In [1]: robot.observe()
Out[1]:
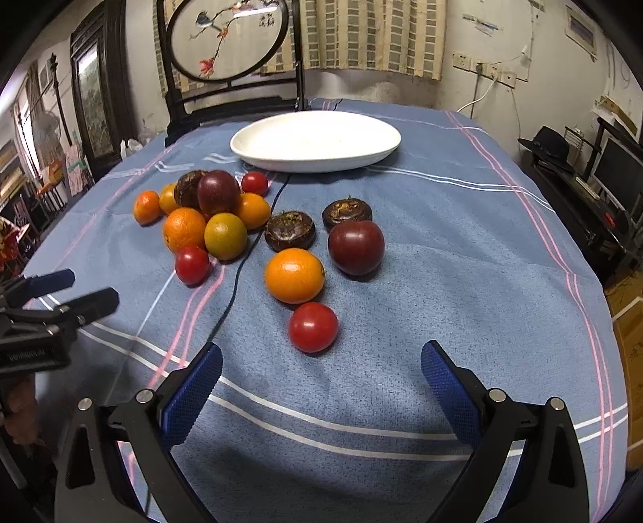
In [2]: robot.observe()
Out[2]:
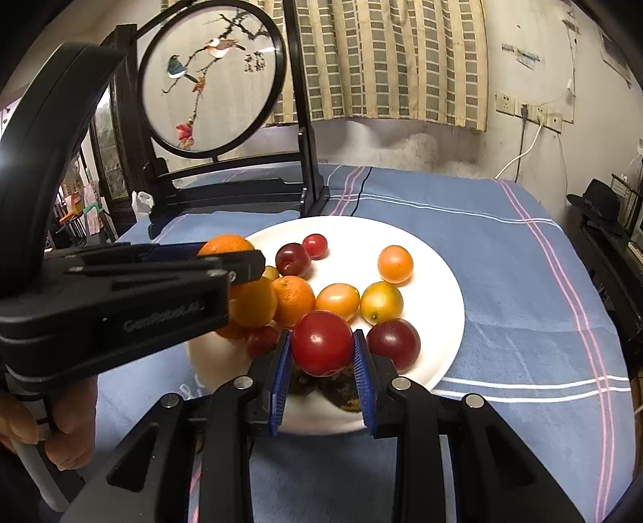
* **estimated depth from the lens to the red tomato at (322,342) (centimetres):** 10.4
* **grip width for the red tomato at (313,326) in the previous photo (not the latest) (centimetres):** 2.9
